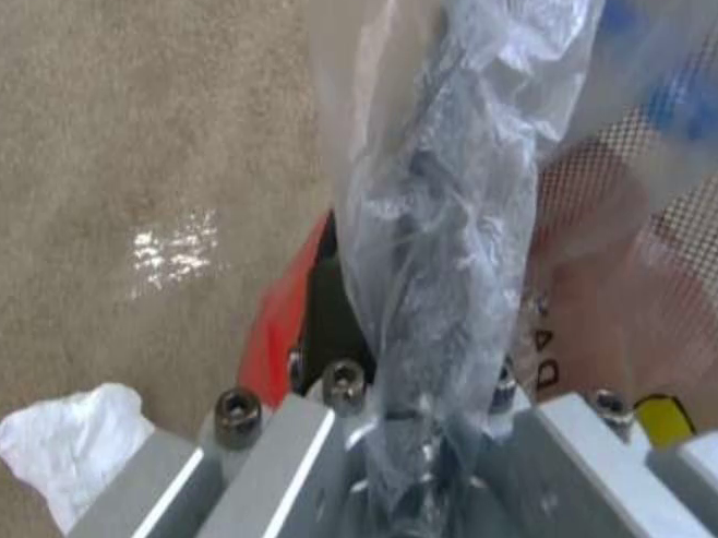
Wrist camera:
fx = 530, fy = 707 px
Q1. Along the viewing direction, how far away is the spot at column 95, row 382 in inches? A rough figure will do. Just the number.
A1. 16

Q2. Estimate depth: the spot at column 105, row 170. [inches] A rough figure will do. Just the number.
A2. 17

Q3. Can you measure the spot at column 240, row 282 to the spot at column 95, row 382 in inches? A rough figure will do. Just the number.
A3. 5

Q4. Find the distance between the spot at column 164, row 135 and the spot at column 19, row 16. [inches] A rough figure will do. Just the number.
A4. 6

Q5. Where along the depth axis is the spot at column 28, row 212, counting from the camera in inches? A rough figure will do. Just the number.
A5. 16

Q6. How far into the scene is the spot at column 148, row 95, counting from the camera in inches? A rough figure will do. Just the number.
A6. 18

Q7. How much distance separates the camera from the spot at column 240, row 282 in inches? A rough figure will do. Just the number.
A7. 18

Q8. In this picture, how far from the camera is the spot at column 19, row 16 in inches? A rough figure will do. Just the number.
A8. 17

